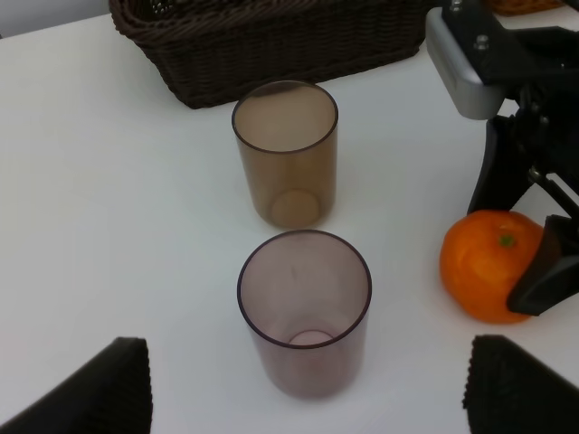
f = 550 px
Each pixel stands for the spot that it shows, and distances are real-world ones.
Euclidean the point at (238,232)–the point at (347,206) - 0.09 metres.
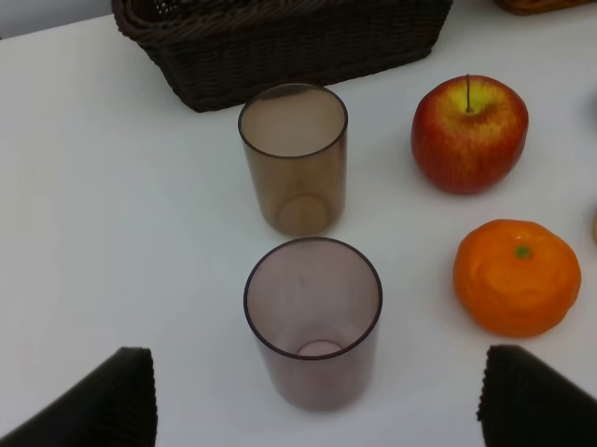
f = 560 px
Euclidean the point at (208,223)–the point at (168,415) - 0.15 metres.
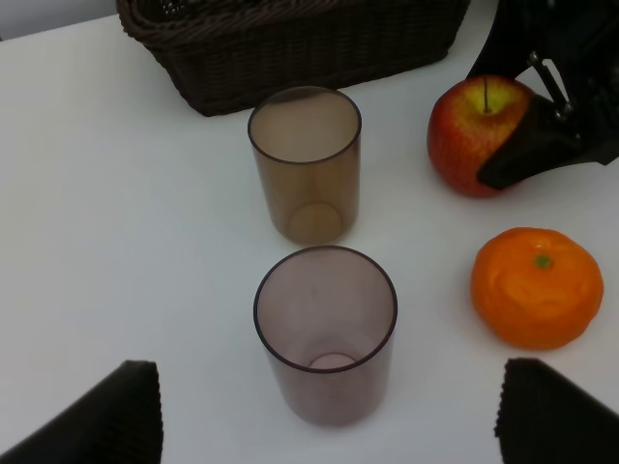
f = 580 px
Euclidean the point at (175,373)–the point at (573,49) - 0.29 metres.
